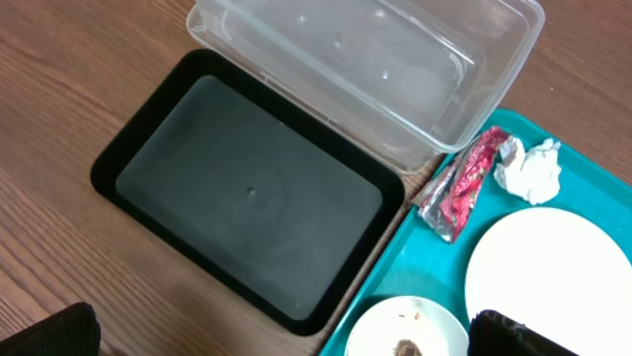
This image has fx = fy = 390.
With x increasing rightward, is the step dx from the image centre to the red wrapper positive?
Yes
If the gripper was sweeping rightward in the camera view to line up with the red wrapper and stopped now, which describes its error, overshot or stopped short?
Stopped short
